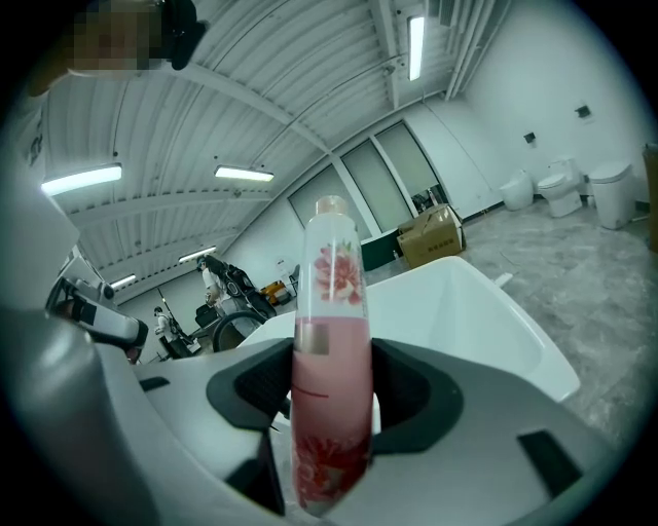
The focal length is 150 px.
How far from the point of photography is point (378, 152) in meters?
3.014

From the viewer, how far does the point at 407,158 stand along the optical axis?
2.896 m

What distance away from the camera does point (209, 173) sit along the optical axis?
198.2 centimetres

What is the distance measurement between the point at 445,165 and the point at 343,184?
2325 mm

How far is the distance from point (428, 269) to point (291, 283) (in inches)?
162.01

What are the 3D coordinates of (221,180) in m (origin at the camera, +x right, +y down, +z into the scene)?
(-2.089, -1.549, 2.349)

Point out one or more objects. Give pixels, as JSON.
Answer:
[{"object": "bottle", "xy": [331, 380]}]

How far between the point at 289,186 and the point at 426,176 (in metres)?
3.393

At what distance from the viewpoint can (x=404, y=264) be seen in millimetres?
2485

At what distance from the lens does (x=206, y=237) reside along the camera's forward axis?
3.819 m

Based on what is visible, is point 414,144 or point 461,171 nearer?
point 461,171

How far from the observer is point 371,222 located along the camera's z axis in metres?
3.495

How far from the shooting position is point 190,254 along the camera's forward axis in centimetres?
343.8

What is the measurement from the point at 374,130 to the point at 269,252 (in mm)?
4410

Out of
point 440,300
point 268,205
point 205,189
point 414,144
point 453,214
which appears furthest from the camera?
point 268,205

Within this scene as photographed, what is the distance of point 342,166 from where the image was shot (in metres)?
3.305

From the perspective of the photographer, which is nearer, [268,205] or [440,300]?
[440,300]

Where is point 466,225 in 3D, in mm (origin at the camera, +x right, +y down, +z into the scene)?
(2631, -733, 2465)
